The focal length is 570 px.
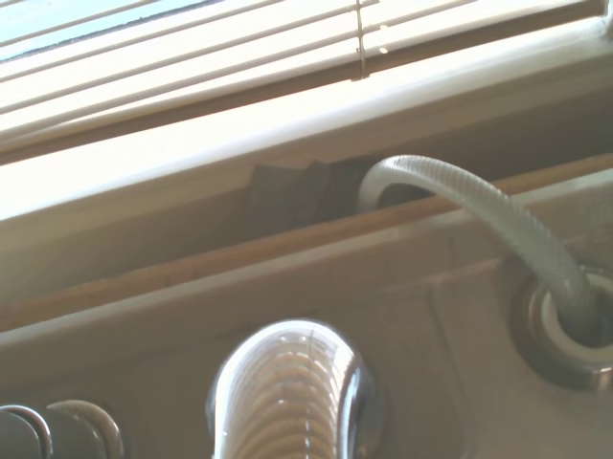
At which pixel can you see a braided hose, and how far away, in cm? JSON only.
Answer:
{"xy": [498, 229], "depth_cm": 20.4}

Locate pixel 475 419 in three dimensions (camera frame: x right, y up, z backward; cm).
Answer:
(5.9, -6.9, -21.3)

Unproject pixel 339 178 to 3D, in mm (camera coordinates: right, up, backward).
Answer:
(17, 38, -395)

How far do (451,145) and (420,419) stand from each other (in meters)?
0.225

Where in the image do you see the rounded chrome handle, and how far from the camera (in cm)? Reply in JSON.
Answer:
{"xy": [287, 391], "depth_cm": 13.5}

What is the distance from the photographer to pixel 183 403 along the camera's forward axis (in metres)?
0.226

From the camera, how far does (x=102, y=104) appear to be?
309 millimetres

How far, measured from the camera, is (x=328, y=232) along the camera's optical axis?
26.9 centimetres

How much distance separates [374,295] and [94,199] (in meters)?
0.219

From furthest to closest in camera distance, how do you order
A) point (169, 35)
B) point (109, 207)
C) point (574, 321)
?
point (109, 207)
point (169, 35)
point (574, 321)

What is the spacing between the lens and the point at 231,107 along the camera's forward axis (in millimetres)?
332

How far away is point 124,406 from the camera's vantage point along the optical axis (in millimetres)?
228

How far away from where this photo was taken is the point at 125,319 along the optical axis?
0.784 ft

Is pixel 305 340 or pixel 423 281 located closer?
pixel 305 340

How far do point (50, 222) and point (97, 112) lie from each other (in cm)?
10.3

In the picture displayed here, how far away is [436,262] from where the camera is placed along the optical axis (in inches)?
9.14

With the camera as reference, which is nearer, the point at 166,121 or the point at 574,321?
the point at 574,321

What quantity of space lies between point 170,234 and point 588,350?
28.7cm

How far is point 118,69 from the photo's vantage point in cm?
29.3
